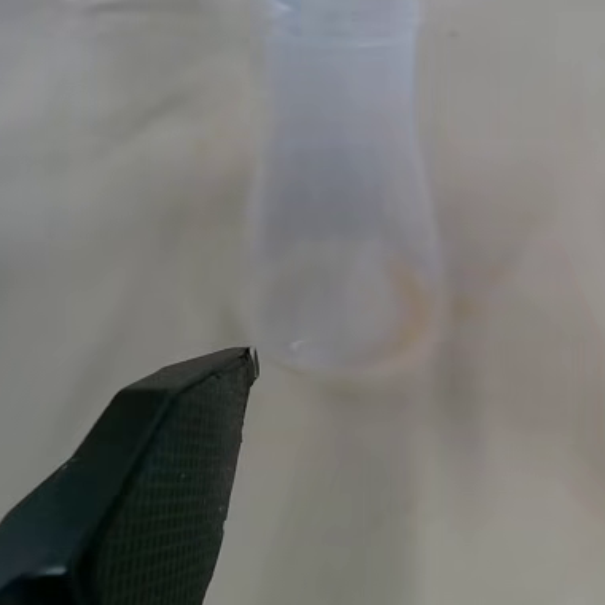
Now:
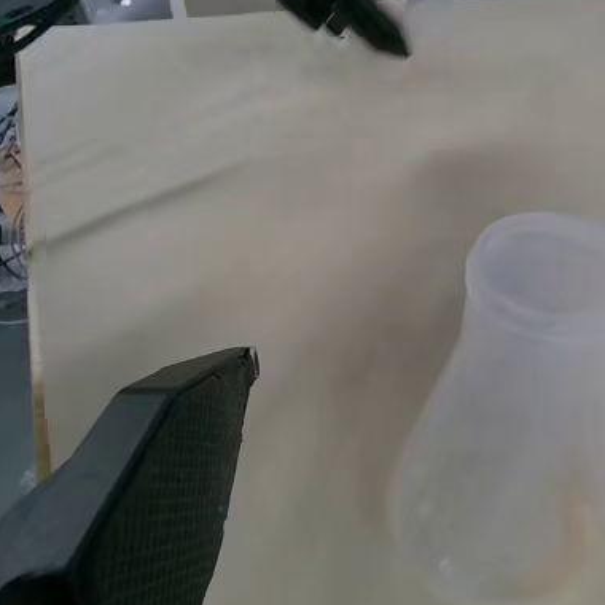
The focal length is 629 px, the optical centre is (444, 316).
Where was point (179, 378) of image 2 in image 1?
on the gripper
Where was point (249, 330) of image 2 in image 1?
[51, 225]
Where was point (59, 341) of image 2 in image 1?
out of view
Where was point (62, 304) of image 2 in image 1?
out of view
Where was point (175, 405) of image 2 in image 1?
on the gripper
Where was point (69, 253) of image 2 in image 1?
out of view
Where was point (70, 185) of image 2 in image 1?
out of view
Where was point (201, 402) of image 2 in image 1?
on the gripper
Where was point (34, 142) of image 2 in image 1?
out of view
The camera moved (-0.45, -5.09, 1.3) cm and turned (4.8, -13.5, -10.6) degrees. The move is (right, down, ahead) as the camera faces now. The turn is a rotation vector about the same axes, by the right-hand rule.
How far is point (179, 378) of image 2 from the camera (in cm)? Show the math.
Match in image 1: it moves with the camera, so can't triangulate
Estimated depth ≈ 7.8 cm
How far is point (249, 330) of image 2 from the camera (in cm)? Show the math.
Match in image 1: (51, 225)
Lens distortion: too large to triangulate
Estimated depth ≈ 31.6 cm
